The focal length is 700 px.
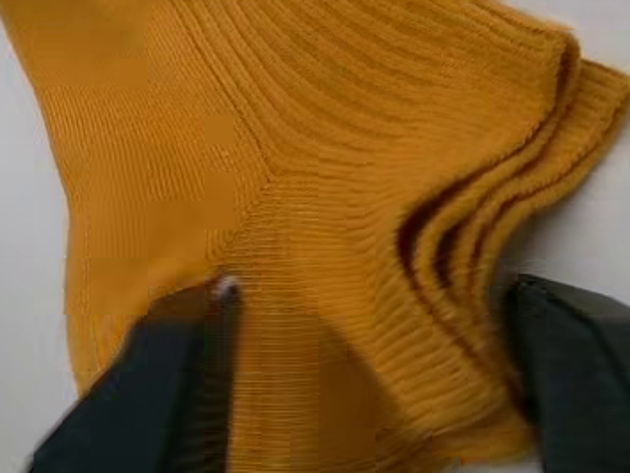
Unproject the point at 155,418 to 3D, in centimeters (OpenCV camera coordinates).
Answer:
(-1.5, 1.7, 6.5)

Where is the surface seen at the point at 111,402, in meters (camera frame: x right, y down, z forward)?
(-0.019, 0.016, 0.067)

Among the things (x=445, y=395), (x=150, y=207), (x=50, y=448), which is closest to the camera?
(x=50, y=448)

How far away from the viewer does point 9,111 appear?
7.38 inches

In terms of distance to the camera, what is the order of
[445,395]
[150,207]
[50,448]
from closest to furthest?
[50,448]
[445,395]
[150,207]

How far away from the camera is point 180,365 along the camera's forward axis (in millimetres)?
70

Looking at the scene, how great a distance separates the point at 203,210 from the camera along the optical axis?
5.01 inches

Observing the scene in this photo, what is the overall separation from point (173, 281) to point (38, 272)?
2.04 inches

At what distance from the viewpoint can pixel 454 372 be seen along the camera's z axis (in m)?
0.089

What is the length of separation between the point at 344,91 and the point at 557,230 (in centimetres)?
4.2

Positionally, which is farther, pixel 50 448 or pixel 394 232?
pixel 394 232

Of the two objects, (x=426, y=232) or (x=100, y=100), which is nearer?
(x=426, y=232)

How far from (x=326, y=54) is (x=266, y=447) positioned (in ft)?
0.215

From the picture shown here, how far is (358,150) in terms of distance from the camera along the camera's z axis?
0.111m

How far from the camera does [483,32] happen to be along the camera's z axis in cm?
10.1

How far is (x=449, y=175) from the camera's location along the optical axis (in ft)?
0.314

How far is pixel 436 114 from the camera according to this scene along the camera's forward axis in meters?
0.104

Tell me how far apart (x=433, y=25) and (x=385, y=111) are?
15mm

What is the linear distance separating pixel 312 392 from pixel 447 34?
57 millimetres

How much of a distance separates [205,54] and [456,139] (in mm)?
62

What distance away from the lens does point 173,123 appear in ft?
0.455

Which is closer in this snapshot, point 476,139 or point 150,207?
point 476,139

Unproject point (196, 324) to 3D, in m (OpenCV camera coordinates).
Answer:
(-0.013, 0.010, 0.076)
